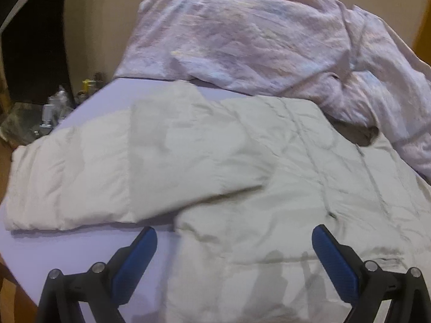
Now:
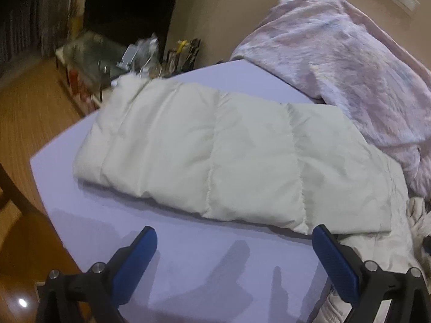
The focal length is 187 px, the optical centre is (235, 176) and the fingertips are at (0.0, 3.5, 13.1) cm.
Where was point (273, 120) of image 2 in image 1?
[112, 129]
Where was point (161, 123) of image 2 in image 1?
[33, 175]
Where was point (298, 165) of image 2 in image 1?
[127, 159]
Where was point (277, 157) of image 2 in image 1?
[105, 162]
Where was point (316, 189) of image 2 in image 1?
[135, 175]
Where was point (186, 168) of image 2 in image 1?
[43, 199]
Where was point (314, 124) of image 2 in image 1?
[144, 112]
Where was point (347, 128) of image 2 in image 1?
[179, 98]
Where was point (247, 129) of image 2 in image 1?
[83, 149]
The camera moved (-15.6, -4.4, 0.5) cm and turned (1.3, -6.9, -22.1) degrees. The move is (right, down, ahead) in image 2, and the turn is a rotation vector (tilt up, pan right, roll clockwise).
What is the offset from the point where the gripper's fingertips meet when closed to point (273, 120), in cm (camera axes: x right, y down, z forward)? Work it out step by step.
In image 1: (112, 129)
Lens distortion: too large to triangulate
Estimated depth ≈ 22.5 cm
Right of the camera ≈ 4.7 cm
Down from the camera ≈ -7.0 cm
Offset = (right, down, depth) − fingertips = (4.7, -7.0, 22.5) − (0.0, 3.5, 13.1) = (4.7, -10.5, 9.4) cm
Would closing now pinch that exact spot? no
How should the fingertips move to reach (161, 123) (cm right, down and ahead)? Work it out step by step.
In image 1: (33, 175)
Lens distortion: too large to triangulate
Estimated depth ≈ 15.6 cm
Right of the camera ≈ -6.8 cm
Down from the camera ≈ -4.7 cm
Offset = (right, down, depth) − fingertips = (-6.8, -4.7, 15.6) − (0.0, 3.5, 13.1) = (-6.8, -8.2, 2.5) cm
Would closing now pinch that exact spot? no
